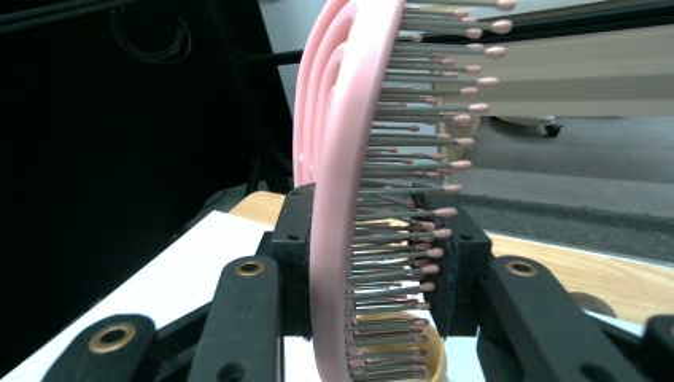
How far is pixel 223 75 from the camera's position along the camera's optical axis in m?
1.447

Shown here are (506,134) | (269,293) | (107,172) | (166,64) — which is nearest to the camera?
(269,293)

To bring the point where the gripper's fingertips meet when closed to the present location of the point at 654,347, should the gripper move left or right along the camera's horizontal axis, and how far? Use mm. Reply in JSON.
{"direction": "right", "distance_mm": 44}

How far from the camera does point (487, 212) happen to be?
1.358 metres

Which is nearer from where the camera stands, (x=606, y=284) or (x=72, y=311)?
(x=606, y=284)

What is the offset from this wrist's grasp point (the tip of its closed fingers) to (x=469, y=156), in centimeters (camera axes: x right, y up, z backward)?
(65.3, 17.5, -159.8)

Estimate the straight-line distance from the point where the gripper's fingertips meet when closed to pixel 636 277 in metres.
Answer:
0.387

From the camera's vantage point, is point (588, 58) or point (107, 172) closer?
point (588, 58)

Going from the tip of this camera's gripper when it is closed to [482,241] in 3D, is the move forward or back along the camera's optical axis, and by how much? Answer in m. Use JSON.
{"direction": "back", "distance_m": 0.036}

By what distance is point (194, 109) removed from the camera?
1.469 metres

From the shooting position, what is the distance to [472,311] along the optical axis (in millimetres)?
79

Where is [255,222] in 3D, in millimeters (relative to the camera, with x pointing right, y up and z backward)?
(-132, -51, -564)

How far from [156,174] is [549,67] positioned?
147.9cm

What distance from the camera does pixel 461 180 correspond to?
1.568 metres

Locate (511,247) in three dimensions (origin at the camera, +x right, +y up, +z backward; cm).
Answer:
(21.2, -6.9, -41.8)

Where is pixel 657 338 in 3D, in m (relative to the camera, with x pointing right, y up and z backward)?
(0.053, -0.024, -0.057)

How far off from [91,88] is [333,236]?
138.2 centimetres

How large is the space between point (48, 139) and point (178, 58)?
1.779 feet

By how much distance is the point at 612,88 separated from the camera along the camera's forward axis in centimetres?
107.7

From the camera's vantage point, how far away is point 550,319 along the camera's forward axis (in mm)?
57

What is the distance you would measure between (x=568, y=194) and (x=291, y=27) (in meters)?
1.278

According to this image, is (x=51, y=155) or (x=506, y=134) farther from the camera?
(x=506, y=134)

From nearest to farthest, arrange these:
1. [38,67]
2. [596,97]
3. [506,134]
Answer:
[38,67] < [596,97] < [506,134]

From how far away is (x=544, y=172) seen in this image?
1461 millimetres

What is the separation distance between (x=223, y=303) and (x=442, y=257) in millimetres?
50

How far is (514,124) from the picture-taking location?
1.850 m

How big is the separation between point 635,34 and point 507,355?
1313mm
